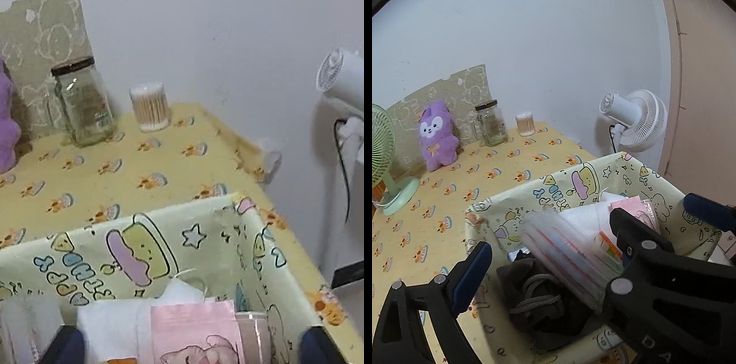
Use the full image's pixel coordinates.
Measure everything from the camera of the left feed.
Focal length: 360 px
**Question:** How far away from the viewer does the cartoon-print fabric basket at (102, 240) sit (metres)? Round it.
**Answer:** Roughly 0.19 metres

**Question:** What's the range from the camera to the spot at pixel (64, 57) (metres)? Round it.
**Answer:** Roughly 0.60 metres

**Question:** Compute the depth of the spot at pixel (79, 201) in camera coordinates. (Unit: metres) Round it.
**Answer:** Roughly 0.41 metres

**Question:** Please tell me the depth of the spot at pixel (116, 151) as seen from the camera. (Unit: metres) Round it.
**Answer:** Roughly 0.52 metres

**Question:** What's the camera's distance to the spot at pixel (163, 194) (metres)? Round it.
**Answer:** Roughly 0.39 metres

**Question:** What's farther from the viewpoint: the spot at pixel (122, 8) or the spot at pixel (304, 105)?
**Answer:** The spot at pixel (304, 105)

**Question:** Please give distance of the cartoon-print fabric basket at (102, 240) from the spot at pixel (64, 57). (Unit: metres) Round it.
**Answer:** Roughly 0.52 metres

